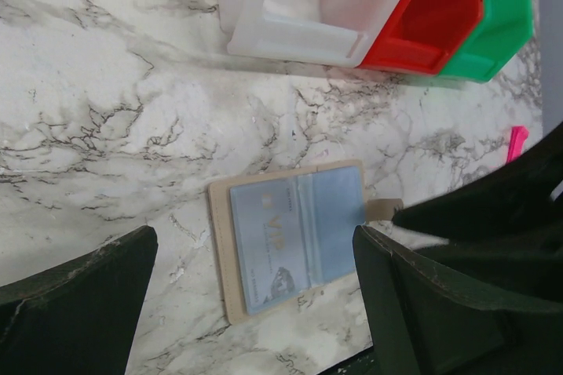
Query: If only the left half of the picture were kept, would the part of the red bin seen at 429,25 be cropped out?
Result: Yes
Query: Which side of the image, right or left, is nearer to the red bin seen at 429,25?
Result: Right
